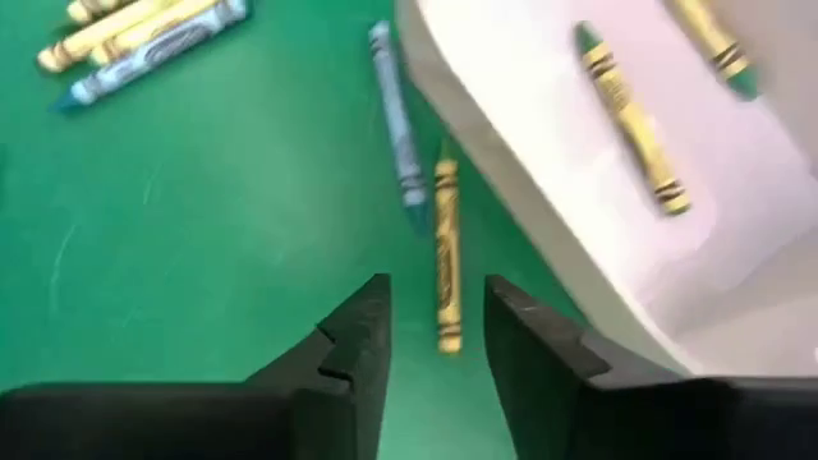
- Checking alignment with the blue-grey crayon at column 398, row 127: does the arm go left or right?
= left
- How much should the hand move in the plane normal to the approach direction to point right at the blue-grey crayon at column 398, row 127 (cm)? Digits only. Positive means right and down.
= (-1.4, -3.3)
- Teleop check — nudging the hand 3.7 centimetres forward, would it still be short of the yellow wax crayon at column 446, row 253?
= Yes.
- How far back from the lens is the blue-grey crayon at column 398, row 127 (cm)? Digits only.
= 17.3
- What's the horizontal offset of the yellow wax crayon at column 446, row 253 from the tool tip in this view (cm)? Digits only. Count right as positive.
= 0.6
